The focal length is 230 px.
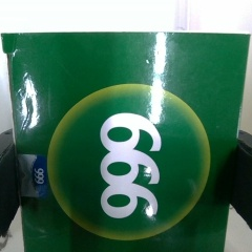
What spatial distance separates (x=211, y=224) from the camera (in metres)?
0.09

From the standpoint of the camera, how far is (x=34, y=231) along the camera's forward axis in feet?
0.26

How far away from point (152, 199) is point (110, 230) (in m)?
0.02

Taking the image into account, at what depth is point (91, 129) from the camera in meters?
0.07

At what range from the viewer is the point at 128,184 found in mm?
78

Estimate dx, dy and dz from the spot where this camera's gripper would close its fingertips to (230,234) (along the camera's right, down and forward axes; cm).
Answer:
(10.0, 9.5, 11.1)

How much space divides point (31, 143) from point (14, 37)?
0.110ft

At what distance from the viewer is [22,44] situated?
6.6 cm

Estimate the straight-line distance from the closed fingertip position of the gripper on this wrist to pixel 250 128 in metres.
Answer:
0.15

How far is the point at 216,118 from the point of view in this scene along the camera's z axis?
0.257 ft

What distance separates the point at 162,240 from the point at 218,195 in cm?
2.6

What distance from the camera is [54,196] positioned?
7.7 cm

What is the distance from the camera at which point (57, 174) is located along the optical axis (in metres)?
0.08

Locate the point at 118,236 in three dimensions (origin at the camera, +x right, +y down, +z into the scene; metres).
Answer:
(-0.003, 0.040, 0.082)

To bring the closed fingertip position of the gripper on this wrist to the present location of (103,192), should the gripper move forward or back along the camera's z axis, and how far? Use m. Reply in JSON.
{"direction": "back", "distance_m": 0.035}

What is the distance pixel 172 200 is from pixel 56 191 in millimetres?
41

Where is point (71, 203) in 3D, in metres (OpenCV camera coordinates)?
(-0.019, 0.027, 0.078)

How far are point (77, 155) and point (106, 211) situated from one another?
2.2 centimetres

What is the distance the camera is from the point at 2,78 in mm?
160

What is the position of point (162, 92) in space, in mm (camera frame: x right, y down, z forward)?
(11, -10, 74)

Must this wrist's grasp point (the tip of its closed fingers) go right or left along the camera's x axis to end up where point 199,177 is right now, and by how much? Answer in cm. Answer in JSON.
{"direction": "right", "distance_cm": 2.8}
